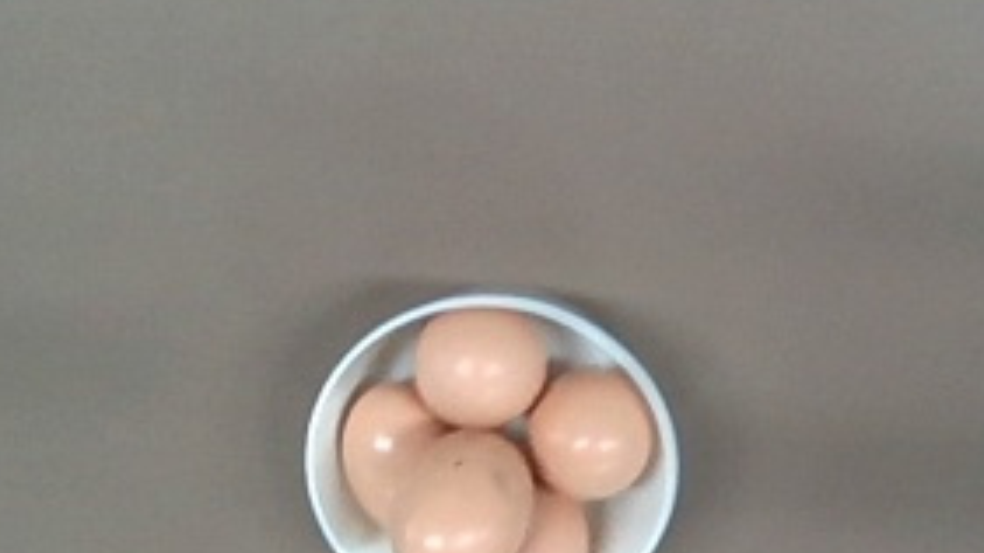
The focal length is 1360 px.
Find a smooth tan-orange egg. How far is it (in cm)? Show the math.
Pixel: (590, 428)
Opposite edges: (591, 372), (591, 498)
Size in pixels = 498 - 372 = 126 px
Real size ≈ 4.0 cm
Distance from the camera = focal length · real size / size in pixels = 1360 · 4.0 / 126 = 43.2 cm
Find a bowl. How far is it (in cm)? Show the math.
Pixel: (628, 523)
Opposite edges: (306, 462), (677, 462)
Size in pixels = 677 - 306 = 371 px
Real size ≈ 12.1 cm
Distance from the camera = focal length · real size / size in pixels = 1360 · 12.1 / 371 = 44.4 cm
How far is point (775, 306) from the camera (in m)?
0.463
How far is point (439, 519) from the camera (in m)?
0.400
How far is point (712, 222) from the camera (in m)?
0.453
